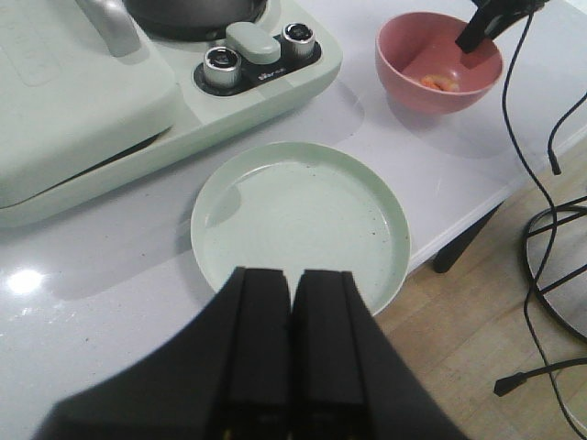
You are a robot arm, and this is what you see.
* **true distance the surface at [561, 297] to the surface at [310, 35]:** 123.4 centimeters
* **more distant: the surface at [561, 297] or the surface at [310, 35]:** the surface at [561, 297]
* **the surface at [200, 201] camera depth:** 38.0 centimeters
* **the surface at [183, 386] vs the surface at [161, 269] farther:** the surface at [161, 269]
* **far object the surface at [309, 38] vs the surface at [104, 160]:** the surface at [309, 38]
